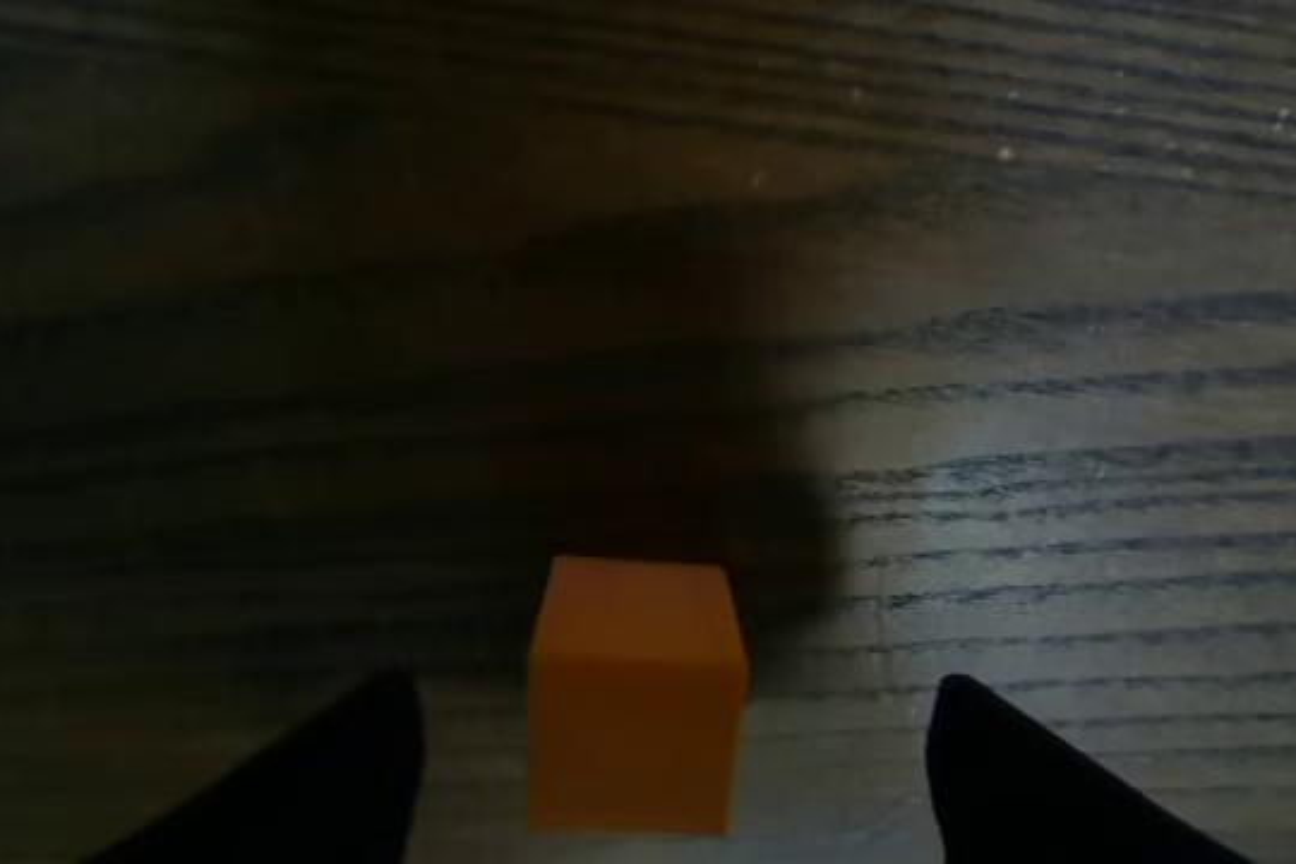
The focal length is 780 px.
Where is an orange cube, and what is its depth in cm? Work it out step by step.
Pixel: (637, 697)
Edge pixels: (532, 692), (746, 699)
Size in the image = √((746 - 532)² + (699 - 692)²) = 214 px
Actual size ≈ 2.4 cm
Depth = focal length · actual size / size in the image = 780 · 2.4 / 214 = 8.7 cm
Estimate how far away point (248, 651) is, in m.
0.117
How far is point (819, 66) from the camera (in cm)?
9.8
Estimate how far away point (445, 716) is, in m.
0.121
